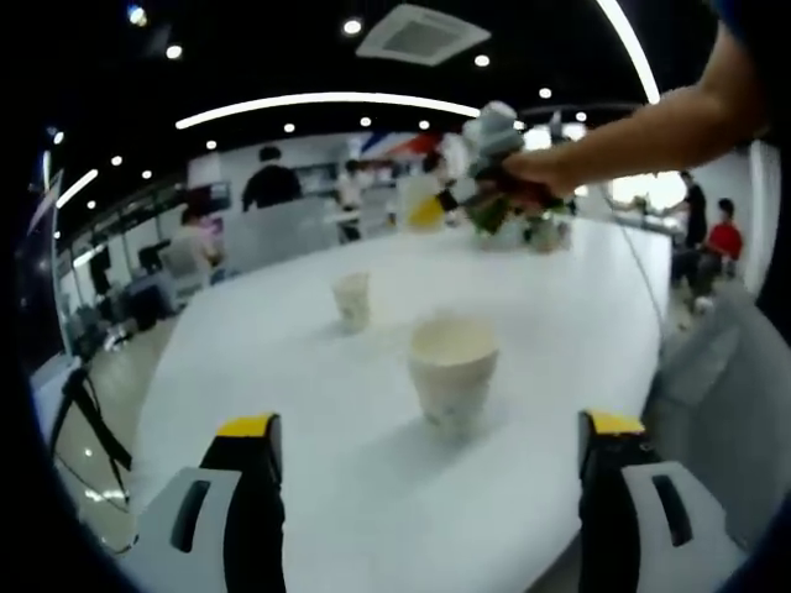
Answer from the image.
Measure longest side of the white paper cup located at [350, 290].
3.8 inches
